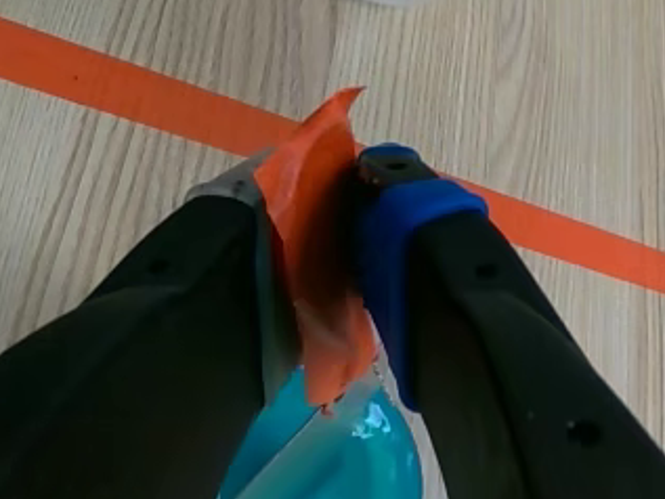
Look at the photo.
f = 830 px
Q: In this picture, how far from the camera is point (496, 3)? (Unit: millimeters) Number only.
A: 357
Q: Measure the straight-line distance from point (596, 72) to point (496, 3). (Unit: millimeters) Number only.
A: 61
Q: What's the distance to point (389, 112) from the camera position? (Unit: millimeters) Number only.
A: 320
